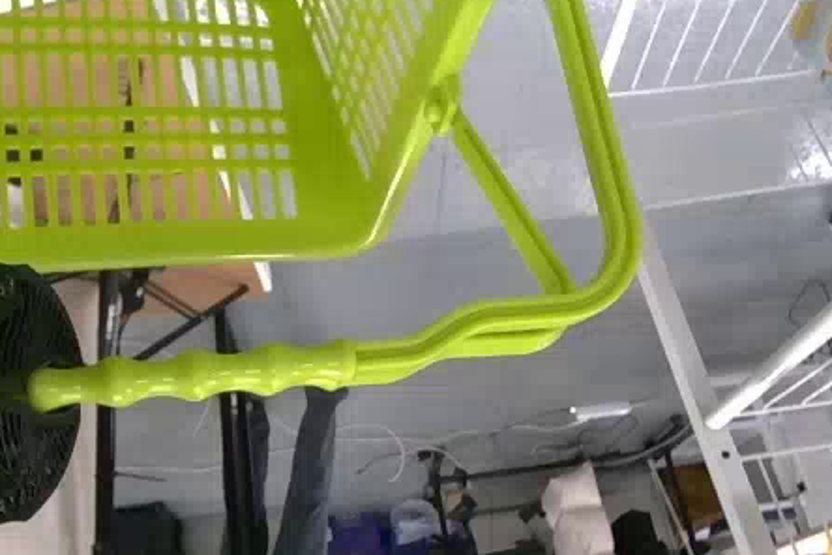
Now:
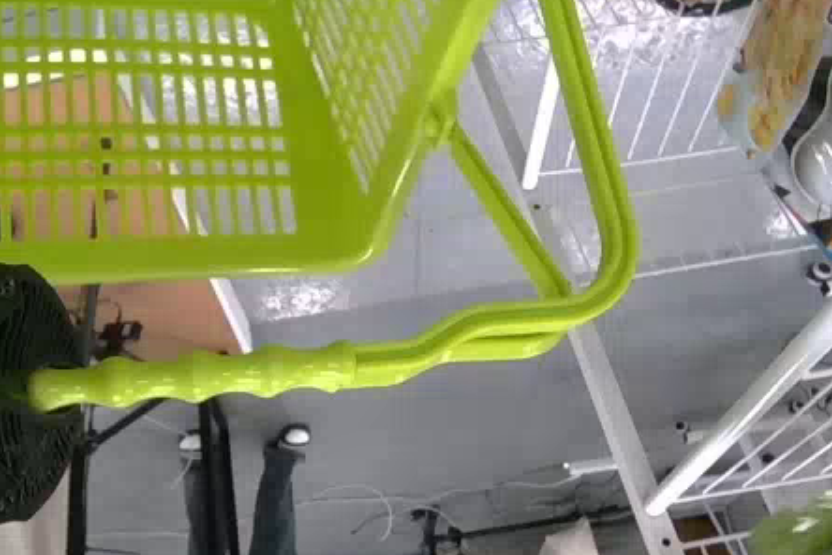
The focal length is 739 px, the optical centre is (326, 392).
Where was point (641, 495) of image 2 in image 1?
[702, 410]
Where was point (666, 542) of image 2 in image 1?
[725, 455]
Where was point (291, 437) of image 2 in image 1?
hidden
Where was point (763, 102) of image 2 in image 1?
out of view
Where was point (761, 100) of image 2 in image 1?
out of view
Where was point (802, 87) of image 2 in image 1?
out of view
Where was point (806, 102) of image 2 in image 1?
out of view
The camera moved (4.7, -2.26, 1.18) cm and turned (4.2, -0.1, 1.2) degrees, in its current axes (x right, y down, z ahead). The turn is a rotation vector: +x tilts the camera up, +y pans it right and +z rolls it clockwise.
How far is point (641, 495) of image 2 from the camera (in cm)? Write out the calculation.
Match in image 1: (702, 410)
Lens distortion: small
Without the rotation = (702, 410) rotated by (-4.2, 0.1, -1.2) degrees = (706, 456)
Parallax in x = 706 - 641 = 65 px
Pixels from centre = 706 - 326 = 380 px
Depth = (focal length · move right - pixels from centre · move ahead) / parallax = (739 · 4.7 - 380 · 1.18) / 65 = (3473.3 - 448.4) / 65 = 3024.9 / 65 = 46.5 cm
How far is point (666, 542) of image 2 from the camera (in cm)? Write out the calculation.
Match in image 1: (725, 455)
Lens distortion: small
Without the rotation = (725, 455) rotated by (-4.2, 0.1, -1.2) degrees = (732, 502)
Parallax in x = 732 - 666 = 66 px
Pixels from centre = 732 - 326 = 406 px
Depth = (focal length · move right - pixels from centre · move ahead) / parallax = (739 · 4.7 - 406 · 1.18) / 66 = (3473.3 - 479.08) / 66 = 2994.22 / 66 = 45.4 cm
